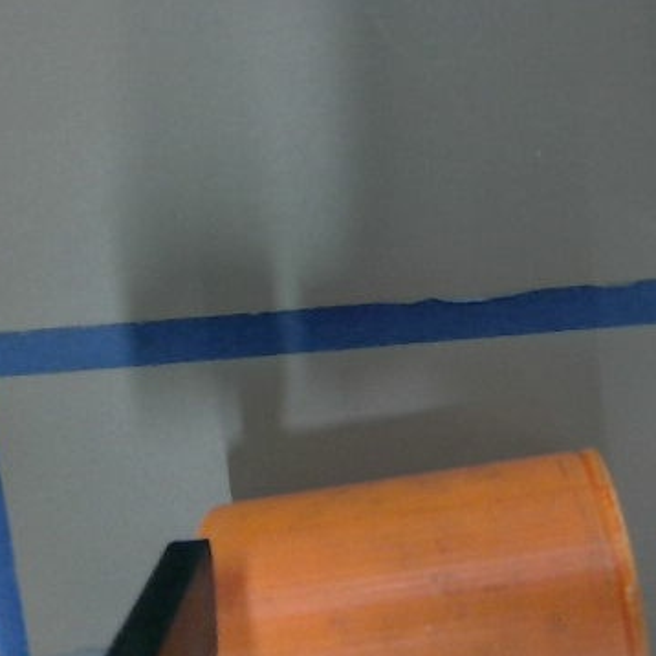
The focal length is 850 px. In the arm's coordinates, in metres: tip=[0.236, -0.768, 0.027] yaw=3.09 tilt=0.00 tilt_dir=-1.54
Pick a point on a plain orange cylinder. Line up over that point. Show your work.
Plain orange cylinder: pixel (486, 576)
Spot straight below the gripper: (464, 555)
Error right in the picture ≈ 0.003 m
Error up in the picture ≈ -0.002 m
Picture right, in the arm's axes = (cos(yaw), sin(yaw)) = (cos(3.09), sin(3.09)) = (-0.999, 0.052)
Picture up, in the arm's axes = (-sin(yaw), cos(yaw)) = (-0.052, -0.999)
Move = error right * picture right + error up * picture up = 0.003 * (-0.999, 0.052) + (-0.002) * (-0.052, -0.999) = (-0.003, 0.002) m
Target = tip + move = (0.236, -0.768) + (-0.003, 0.002) = (0.233, -0.766) m
Distance to move = sqrt((-0.003)^2 + 0.002^2) = 0.004 m
Lined up before the move (within 0.02 m)? 0.004 < 0.02, so yes
